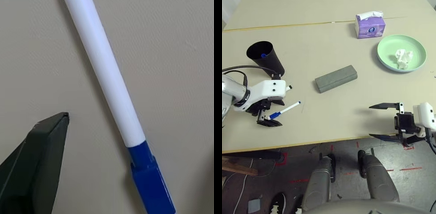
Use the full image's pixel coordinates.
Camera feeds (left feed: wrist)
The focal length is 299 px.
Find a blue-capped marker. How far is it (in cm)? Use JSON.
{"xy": [114, 93], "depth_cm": 13.5}
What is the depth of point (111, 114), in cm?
14.5
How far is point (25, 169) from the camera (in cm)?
8.7
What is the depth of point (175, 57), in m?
0.14
